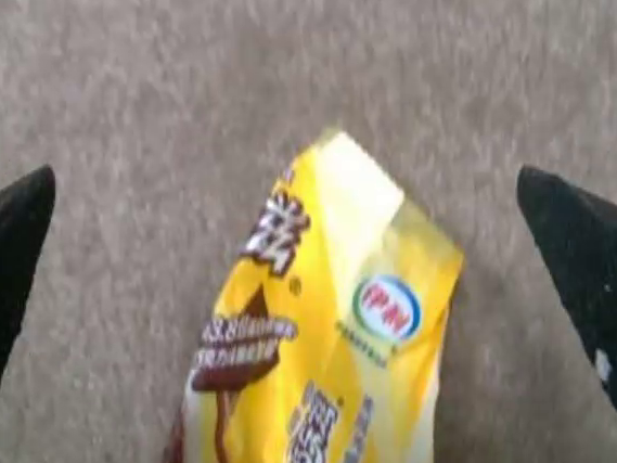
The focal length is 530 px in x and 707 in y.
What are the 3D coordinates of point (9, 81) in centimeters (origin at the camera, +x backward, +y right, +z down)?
(-22.0, -13.6, -5.1)

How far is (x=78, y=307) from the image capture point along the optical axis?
0.668 ft

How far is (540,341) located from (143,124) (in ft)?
0.53

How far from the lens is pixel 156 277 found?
203 mm

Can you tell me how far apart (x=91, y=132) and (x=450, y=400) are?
0.526ft

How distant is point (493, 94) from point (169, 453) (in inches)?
5.86

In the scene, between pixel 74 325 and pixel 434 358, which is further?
pixel 74 325

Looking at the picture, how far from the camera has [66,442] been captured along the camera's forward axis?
7.72 inches

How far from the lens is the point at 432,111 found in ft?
0.67

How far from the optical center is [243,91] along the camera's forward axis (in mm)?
211

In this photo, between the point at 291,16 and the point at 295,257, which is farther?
the point at 291,16

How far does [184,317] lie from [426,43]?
0.402 ft

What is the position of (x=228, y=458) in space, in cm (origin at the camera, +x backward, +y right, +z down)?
(-16.4, -2.5, 5.2)

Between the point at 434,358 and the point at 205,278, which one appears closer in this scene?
the point at 434,358

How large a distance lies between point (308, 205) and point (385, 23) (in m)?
0.07

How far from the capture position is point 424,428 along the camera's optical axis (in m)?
0.17

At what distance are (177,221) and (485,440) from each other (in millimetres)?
124

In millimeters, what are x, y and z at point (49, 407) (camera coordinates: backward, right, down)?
(-198, -102, 52)

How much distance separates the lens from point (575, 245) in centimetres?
10.7

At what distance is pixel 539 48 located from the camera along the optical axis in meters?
0.20

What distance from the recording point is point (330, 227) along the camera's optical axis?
0.17m
